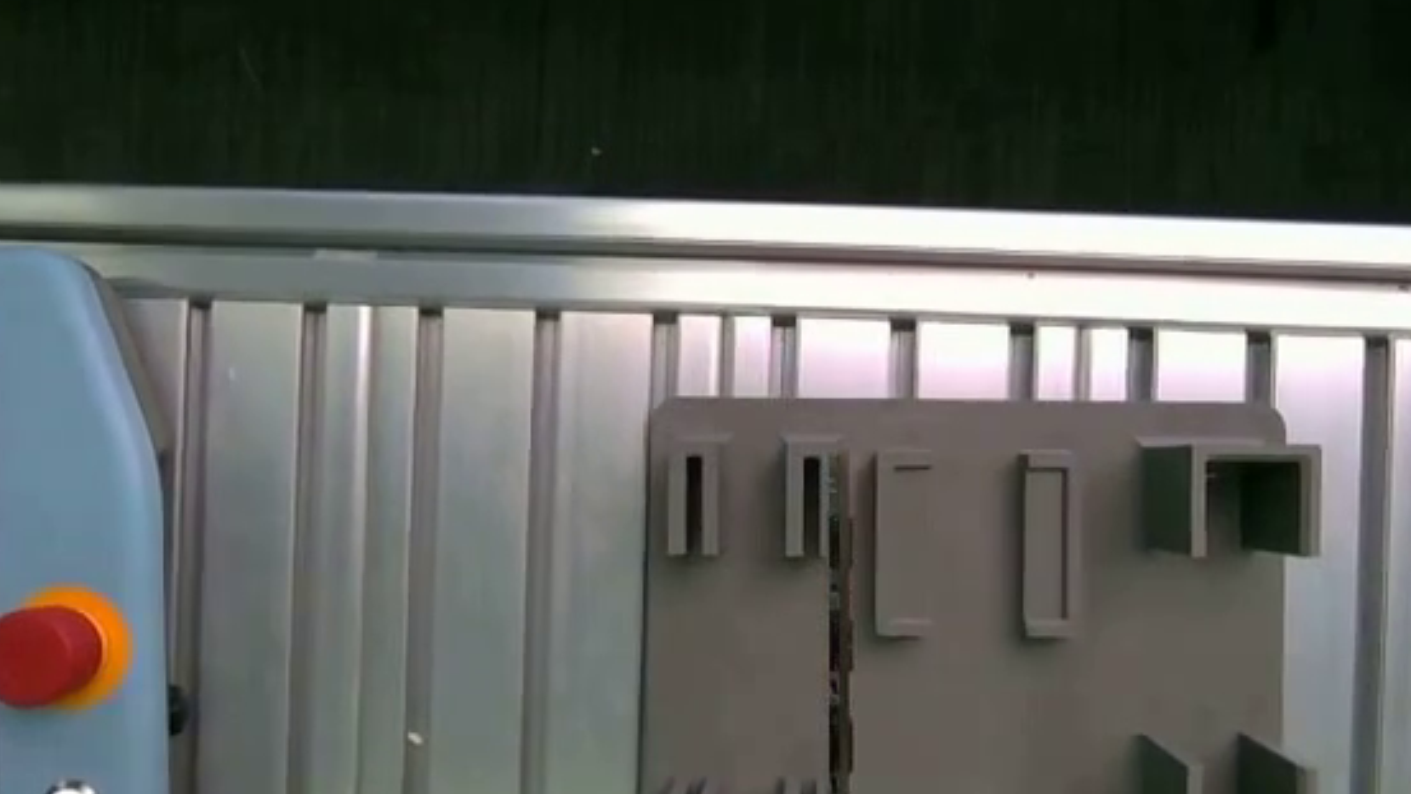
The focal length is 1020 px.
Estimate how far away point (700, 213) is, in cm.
33.5
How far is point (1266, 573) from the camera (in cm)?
33.0
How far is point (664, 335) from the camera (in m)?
0.339
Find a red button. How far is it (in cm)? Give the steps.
Position in the image: (42, 652)
Opposite edges: (34, 608), (45, 707)
Size in pixels = √((45 - 34)² + (707 - 608)²) = 100 px
Real size ≈ 2.9 cm
Depth = focal length · real size / size in pixels = 1020 · 2.9 / 100 = 29.6 cm
